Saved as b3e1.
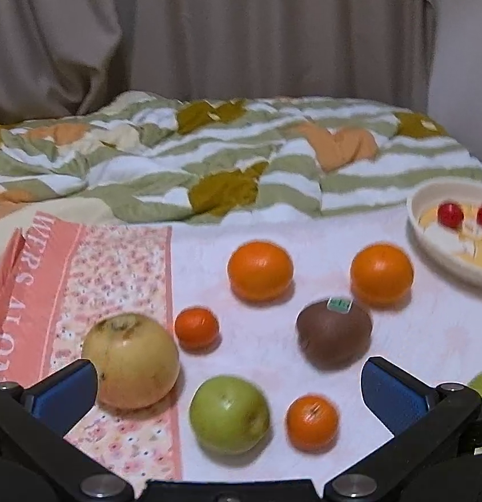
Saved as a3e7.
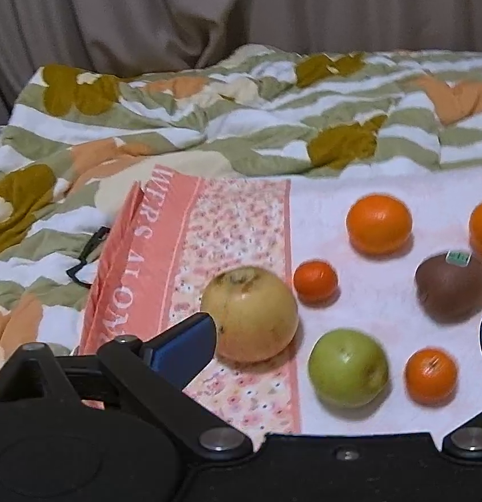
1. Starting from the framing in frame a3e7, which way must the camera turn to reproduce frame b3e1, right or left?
Right.
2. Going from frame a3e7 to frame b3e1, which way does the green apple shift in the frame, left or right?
Left.
